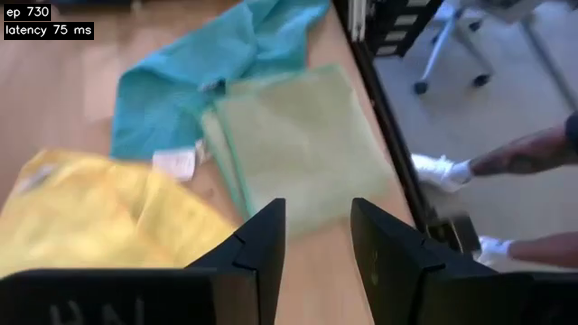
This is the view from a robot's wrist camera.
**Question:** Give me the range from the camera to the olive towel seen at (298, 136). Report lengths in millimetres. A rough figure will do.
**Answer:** About 392 millimetres

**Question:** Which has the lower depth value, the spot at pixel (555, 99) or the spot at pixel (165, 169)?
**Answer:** The spot at pixel (165, 169)

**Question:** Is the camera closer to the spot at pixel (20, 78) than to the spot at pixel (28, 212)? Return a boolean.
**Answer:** False

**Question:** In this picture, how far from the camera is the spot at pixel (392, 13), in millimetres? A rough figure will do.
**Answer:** About 559 millimetres

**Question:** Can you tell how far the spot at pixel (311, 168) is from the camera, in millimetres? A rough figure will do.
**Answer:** About 379 millimetres

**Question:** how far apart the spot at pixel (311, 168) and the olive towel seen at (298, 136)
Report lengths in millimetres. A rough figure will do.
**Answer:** About 48 millimetres

